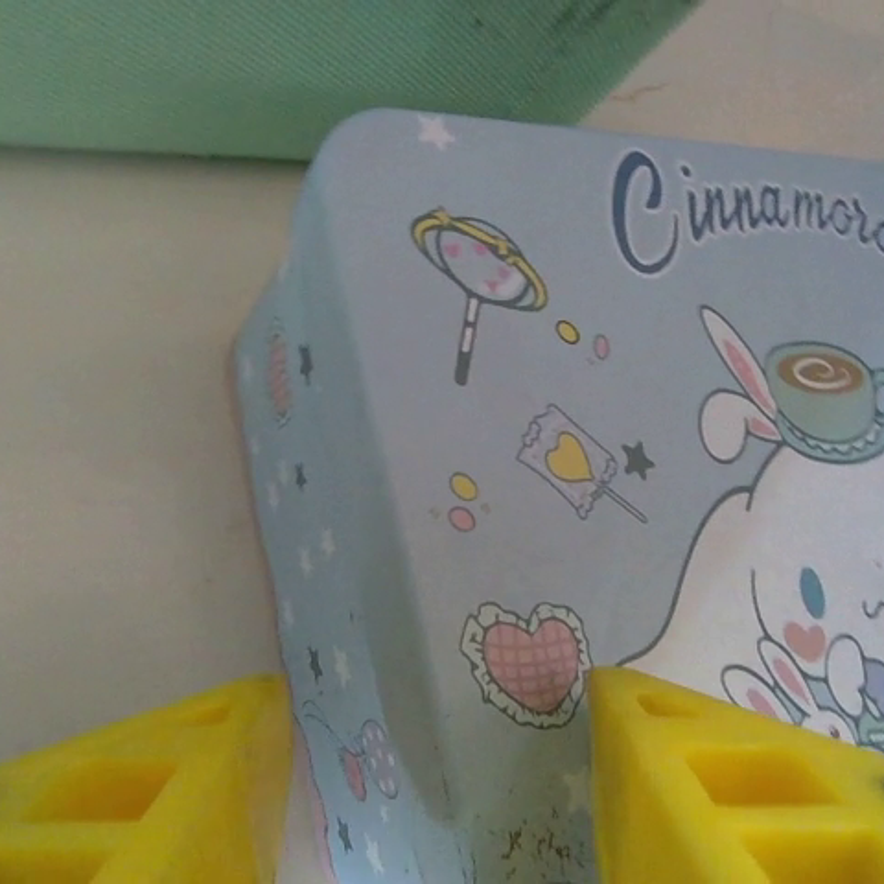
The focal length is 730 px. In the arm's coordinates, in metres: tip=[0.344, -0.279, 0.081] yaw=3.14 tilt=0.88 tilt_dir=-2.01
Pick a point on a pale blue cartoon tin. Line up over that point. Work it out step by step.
Pale blue cartoon tin: pixel (599, 400)
Spot straight below the gripper: (432, 706)
Error right in the image: about 0.023 m
Error up in the image: about 0.043 m
Image right, in the arm's axes = (cos(yaw), sin(yaw)) = (cos(3.14), sin(3.14)) = (-1.000, 0.002)
Image up, in the arm's axes = (-sin(yaw), cos(yaw)) = (-0.002, -1.000)
Move = error right * image right + error up * image up = 0.023 * (-1.000, 0.002) + 0.043 * (-0.002, -1.000) = (-0.023, -0.043) m
New position = tip + move = (0.344, -0.279) + (-0.023, -0.043) = (0.321, -0.322) m
Distance to move = sqrt((-0.023)^2 + (-0.043)^2) = 0.049 m
Lined up before moving (within 0.02 m)? 0.049 >= 0.02, so no
